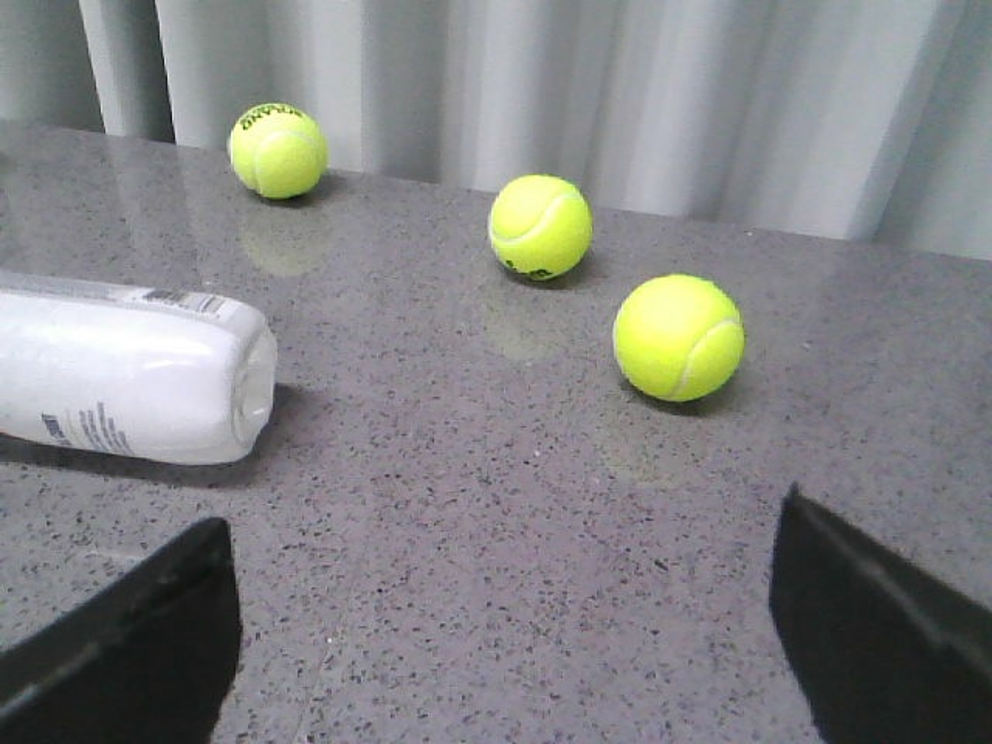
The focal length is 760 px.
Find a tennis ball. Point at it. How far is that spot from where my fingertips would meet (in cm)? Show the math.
Where the fingertips would meet: pixel (510, 563), depth: about 11.7 cm
Tennis ball: pixel (676, 326), depth: about 38.2 cm
Ahead = object depth - fingertip depth = 38.2 - 11.7 = 26.5 cm
Right of the fingertips: about 9.0 cm
Down from the fingertips: about -4.6 cm
Straight-line distance = sqrt(ahead^2 + right^2 + down^2) = sqrt(26.5^2 + 9.0^2 + (-4.6)^2) = 28.4 cm
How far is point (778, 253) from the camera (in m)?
0.58
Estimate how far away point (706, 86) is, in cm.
56.4
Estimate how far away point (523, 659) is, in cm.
28.1
